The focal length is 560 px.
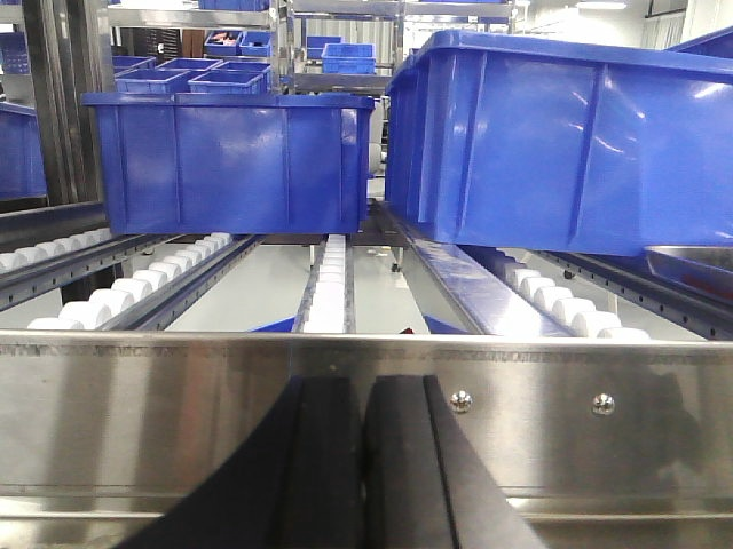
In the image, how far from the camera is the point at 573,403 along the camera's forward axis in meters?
0.22

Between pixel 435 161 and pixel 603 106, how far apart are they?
0.468 ft

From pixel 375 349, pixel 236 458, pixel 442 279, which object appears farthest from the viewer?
pixel 442 279

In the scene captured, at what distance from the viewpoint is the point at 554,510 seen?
0.23 metres

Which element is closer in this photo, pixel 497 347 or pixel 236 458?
pixel 236 458

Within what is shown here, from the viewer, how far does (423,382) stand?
103mm

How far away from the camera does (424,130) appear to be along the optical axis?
20.96 inches

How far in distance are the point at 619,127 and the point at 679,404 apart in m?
0.32

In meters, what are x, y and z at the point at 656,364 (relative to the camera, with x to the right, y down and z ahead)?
(0.116, 0.044, 0.218)

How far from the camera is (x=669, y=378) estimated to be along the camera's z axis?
0.719ft

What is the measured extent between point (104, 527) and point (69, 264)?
416mm

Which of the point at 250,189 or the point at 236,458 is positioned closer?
the point at 236,458

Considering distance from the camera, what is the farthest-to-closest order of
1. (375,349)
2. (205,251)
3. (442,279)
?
(205,251), (442,279), (375,349)

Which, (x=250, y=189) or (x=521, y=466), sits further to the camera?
(x=250, y=189)

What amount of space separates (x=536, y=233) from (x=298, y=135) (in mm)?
323

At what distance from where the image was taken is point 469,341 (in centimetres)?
21.7

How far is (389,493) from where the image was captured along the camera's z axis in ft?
0.25

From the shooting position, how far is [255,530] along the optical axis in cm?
6.6

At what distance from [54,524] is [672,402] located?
0.25 metres

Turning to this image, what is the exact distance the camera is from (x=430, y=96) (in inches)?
20.06

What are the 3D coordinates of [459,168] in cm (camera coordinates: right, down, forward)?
(9.1, -6.9, 48.1)

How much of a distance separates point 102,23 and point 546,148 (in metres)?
0.74

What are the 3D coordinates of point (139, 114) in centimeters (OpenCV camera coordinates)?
(-25.7, -16.2, 68.3)
